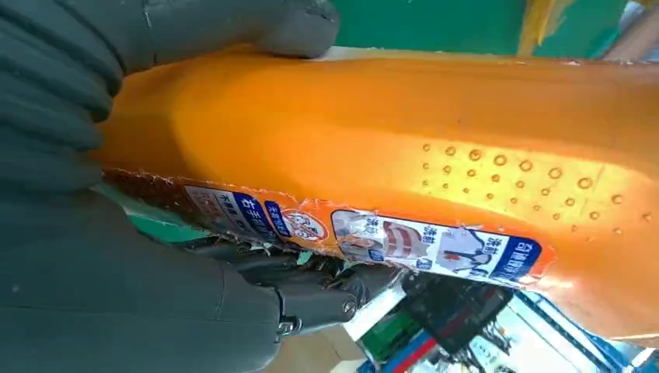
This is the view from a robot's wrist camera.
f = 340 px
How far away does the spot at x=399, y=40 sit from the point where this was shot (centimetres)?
33cm.
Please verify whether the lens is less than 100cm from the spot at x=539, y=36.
Yep.
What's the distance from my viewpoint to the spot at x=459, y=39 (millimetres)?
386mm.
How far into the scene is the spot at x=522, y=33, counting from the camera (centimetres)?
45cm.
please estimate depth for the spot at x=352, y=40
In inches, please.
12in.
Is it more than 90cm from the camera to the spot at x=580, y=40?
Nope.
